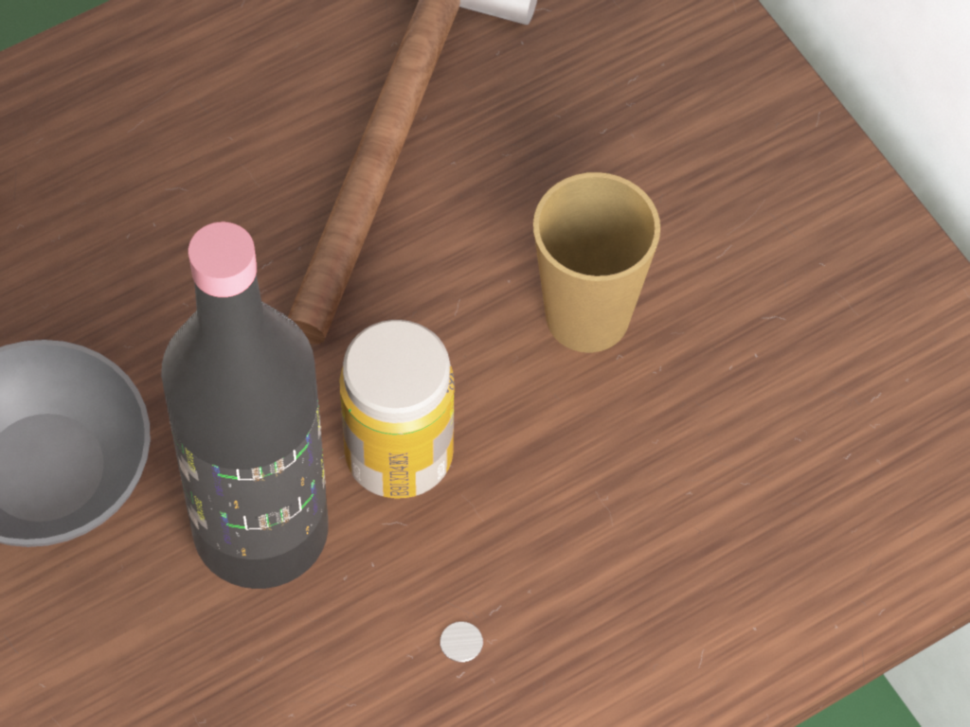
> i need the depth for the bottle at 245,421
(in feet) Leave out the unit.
4.2
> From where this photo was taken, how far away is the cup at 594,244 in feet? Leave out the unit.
4.9
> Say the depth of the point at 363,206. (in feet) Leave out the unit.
5.0
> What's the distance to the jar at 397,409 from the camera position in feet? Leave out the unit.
4.5
